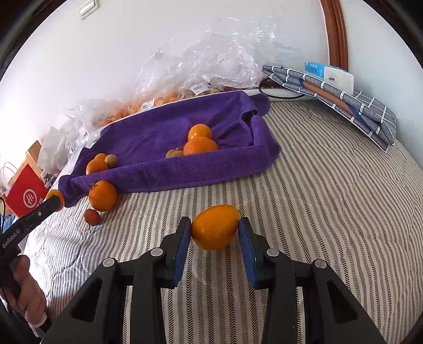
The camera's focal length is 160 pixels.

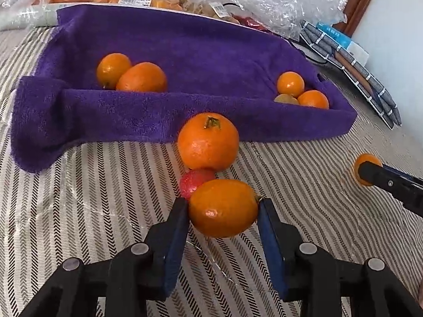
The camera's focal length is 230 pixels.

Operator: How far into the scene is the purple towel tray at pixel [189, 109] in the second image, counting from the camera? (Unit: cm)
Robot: 15.9
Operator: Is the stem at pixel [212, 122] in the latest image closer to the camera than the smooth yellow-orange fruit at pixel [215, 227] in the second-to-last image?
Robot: No
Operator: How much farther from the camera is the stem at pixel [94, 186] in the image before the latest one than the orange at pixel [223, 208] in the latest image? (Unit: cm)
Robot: 6.6
